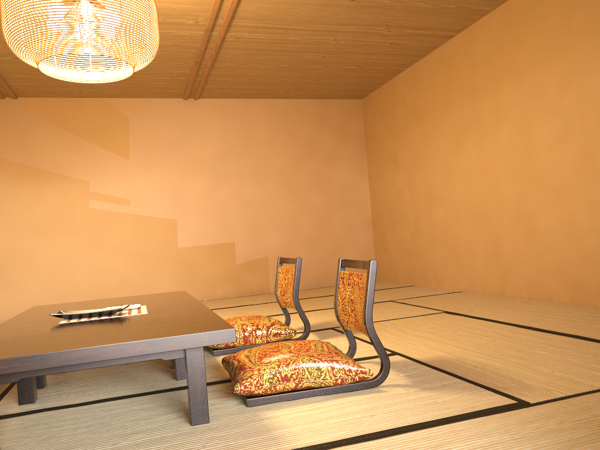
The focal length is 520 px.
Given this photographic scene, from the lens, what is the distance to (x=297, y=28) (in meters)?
4.55

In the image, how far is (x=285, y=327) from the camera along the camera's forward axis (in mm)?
3249

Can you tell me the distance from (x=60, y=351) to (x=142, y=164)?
480cm

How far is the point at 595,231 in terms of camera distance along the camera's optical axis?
145 inches

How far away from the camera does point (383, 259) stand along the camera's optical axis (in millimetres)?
6854

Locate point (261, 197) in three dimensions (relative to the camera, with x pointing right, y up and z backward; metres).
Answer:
(-0.50, 0.48, -6.64)

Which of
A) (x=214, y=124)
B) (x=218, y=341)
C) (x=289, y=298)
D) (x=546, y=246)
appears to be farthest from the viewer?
(x=214, y=124)

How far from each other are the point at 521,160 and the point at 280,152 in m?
3.23

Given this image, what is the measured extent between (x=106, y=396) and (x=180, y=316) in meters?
0.53

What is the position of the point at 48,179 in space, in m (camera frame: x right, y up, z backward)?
(-2.86, 0.64, -5.90)

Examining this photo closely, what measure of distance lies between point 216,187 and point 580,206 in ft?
13.5

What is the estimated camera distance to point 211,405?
2.15m

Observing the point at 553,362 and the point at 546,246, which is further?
the point at 546,246

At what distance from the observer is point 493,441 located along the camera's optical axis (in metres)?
1.58

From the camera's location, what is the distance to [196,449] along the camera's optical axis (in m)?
1.71

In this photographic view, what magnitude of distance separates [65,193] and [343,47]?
349 cm

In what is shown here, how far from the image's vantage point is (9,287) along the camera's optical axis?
5741mm

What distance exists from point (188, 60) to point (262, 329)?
3.11 metres

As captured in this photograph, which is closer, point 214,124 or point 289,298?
point 289,298

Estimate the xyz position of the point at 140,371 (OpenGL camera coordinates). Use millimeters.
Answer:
(-880, -752, -2863)

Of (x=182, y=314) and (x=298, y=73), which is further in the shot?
(x=298, y=73)

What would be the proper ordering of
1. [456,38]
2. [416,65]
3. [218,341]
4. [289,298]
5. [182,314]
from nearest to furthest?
1. [218,341]
2. [182,314]
3. [289,298]
4. [456,38]
5. [416,65]

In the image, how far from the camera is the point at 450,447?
156cm
